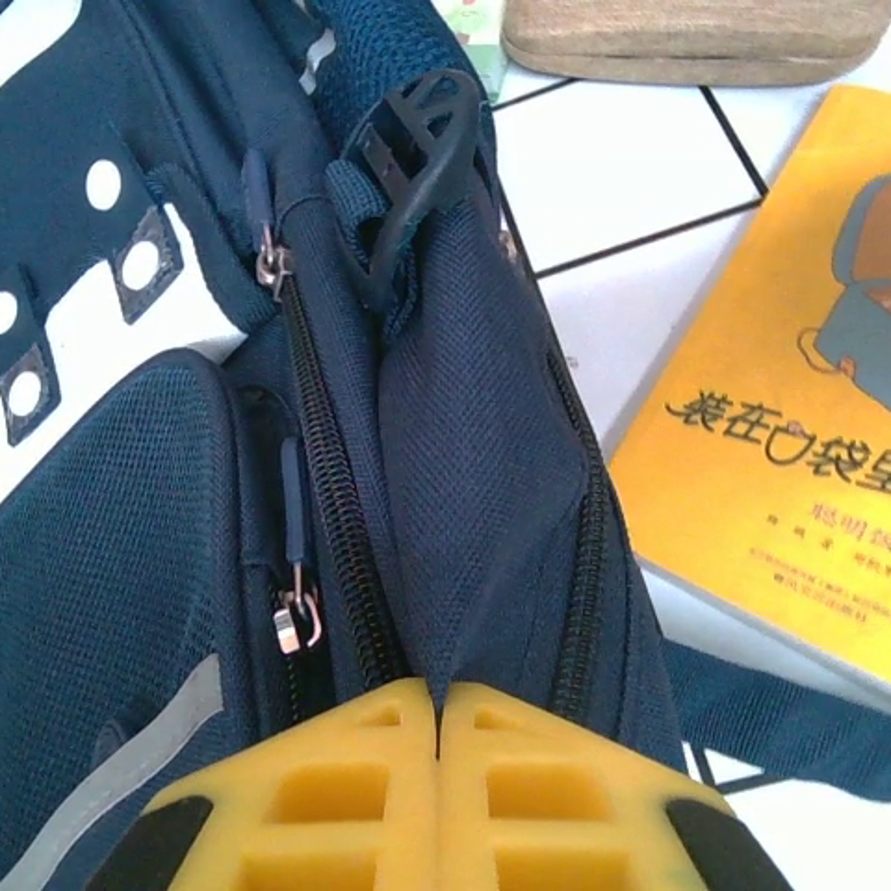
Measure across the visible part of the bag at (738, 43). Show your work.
Actual size ≈ 15.2 cm
Edges: (503, 43), (877, 43)
Size in pixels = 877 − 503 = 374 px
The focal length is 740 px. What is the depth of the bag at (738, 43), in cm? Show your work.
Distance from the camera = focal length × actual size / size in pixels = 740 × 15.2 / 374 = 30.1 cm
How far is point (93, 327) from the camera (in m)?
0.211
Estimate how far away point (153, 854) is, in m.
0.057
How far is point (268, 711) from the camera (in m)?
0.124
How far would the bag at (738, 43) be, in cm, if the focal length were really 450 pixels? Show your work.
Distance from the camera = focal length × actual size / size in pixels = 450 × 15.2 / 374 = 18.3 cm
